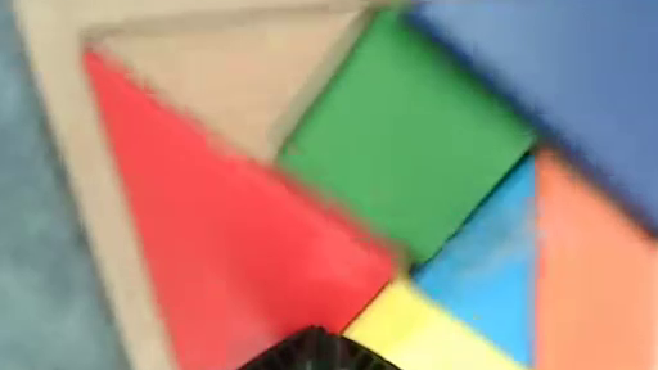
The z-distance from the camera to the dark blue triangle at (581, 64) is 3.9 inches.
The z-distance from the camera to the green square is 4.3 inches.
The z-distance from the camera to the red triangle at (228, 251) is 4.5 inches.
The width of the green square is 1.4 inches.
